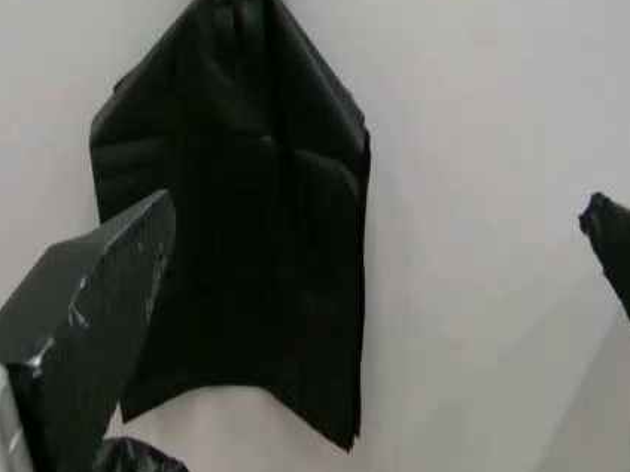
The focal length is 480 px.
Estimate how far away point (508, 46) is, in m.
0.51
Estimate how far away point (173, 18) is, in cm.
51.3
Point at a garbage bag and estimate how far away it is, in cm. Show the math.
Location: (233, 116)
Edge pixels: (90, 157), (369, 167)
Span in pixels = √((369 − 90)² + (167 − 157)²) = 279 px
Real span ≈ 27.3 cm
Distance = focal length × real span / span in pixels = 480 × 27.3 / 279 = 47.0 cm
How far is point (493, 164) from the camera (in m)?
0.53
